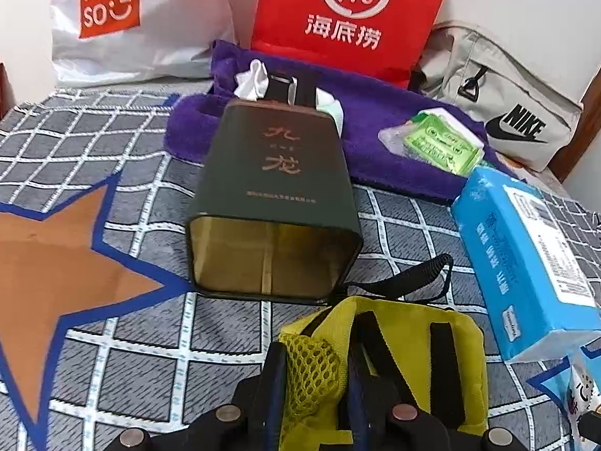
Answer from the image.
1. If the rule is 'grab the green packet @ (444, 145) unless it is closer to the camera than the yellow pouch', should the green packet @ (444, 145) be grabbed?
Yes
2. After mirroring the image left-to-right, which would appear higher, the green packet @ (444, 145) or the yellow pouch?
The green packet
